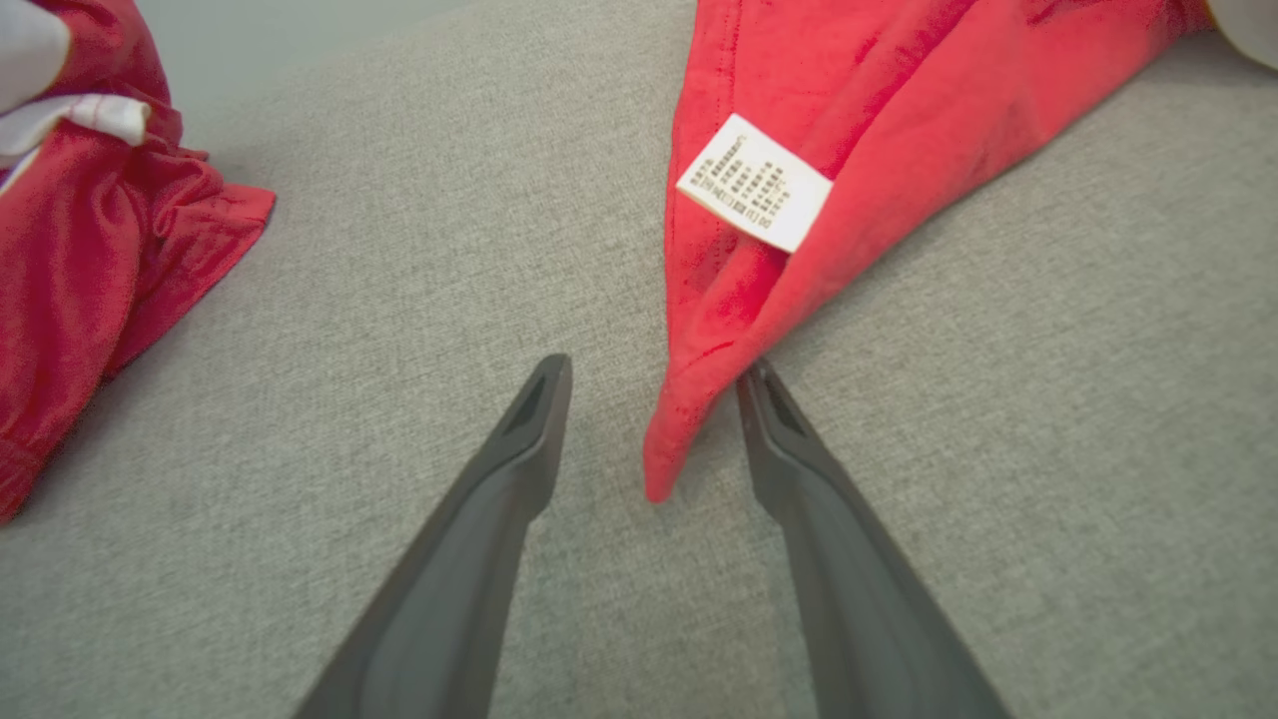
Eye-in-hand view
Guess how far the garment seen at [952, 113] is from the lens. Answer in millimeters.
123 millimeters or so.
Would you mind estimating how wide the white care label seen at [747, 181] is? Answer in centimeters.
Roughly 3 centimeters.
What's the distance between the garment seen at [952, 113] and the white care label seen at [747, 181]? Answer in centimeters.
About 6 centimeters.
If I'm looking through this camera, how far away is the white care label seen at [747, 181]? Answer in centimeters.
Its depth is about 11 centimeters.
